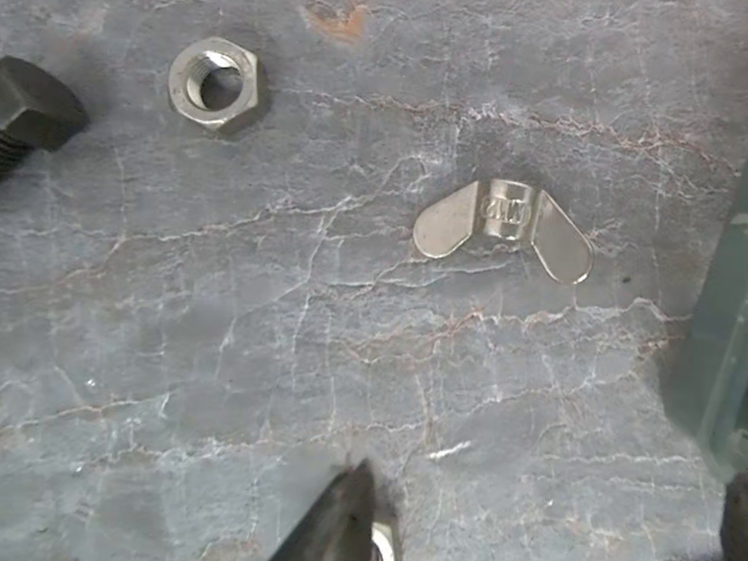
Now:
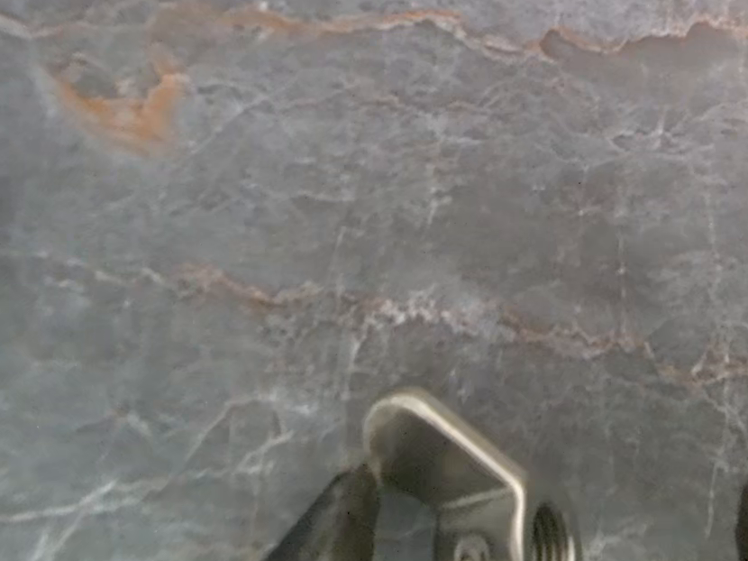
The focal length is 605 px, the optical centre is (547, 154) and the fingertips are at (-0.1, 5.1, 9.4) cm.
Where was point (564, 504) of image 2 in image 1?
[574, 211]
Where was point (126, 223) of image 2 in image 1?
[345, 75]
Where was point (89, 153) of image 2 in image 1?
[326, 44]
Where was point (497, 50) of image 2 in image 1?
out of view
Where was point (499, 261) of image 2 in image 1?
[527, 86]
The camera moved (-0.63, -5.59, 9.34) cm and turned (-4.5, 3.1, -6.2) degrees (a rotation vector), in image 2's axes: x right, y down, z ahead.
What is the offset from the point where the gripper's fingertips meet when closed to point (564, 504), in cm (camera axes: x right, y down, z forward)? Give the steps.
Match in image 1: (574, 211)
Lens distortion: small
Corrected for the turn = (574, 211) rotated by (4.5, -3.1, 6.2) degrees = (538, 164)
Parallax in y = 164 − 504 = -340 px
Pixels from centre = 164 − 154 = 10 px
Depth = (focal length × move down − pixels from centre × move ahead) / parallax = (605 × (-5.59) − 10 × 9.34) / (-340) = (-3381.95 − 93.4) / (-340) = -3475.35 / (-340) = 10.2 cm
Right of the camera ≈ 0.3 cm
Down from the camera ≈ 5.5 cm
From the fingertips = (right, down, depth) − fingertips = (0.3, 5.5, 10.2) − (-0.1, 5.1, 9.4) = (0.4, 0.4, 0.8) cm
Would closing now pinch that exact spot? maybe
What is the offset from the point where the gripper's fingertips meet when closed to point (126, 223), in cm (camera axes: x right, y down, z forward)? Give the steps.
Match in image 1: (345, 75)
Lens distortion: small
Corrected for the turn = (345, 75) rotated by (4.5, -3.1, 6.2) degrees = (317, 0)
Parallax in y = 0 − 223 = -223 px
Pixels from centre = 0 − 154 = -154 px
Depth = (focal length × move down − pixels from centre × move ahead) / parallax = (605 × (-5.59) − (-154) × 9.34) / (-223) = (-3381.95 − (-1438.36)) / (-223) = -1943.59 / (-223) = 8.7 cm
Right of the camera = (x − centre x) × depth / focal length = (126 − 547) × 8.7 / 605 = -6.1 cm
Down from the camera = (y − centre y) × depth / focal length = (223 − 154) × 8.7 / 605 = 1.0 cm
From the fingertips = (right, down, depth) − fingertips = (-6.1, 1.0, 8.7) − (-0.1, 5.1, 9.4) = (-6.0, -4.1, -0.7) cm
Would closing now pinch that exact spot? no
